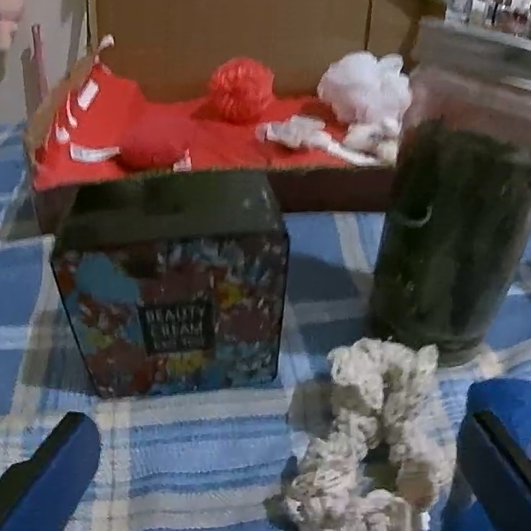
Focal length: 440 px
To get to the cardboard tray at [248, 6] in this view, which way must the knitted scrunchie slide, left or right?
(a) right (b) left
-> b
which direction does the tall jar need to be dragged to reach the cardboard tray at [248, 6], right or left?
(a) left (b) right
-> a
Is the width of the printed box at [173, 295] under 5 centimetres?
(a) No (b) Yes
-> a
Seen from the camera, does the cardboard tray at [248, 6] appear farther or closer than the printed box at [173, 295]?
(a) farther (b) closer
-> a
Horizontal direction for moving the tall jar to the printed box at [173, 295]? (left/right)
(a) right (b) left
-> b
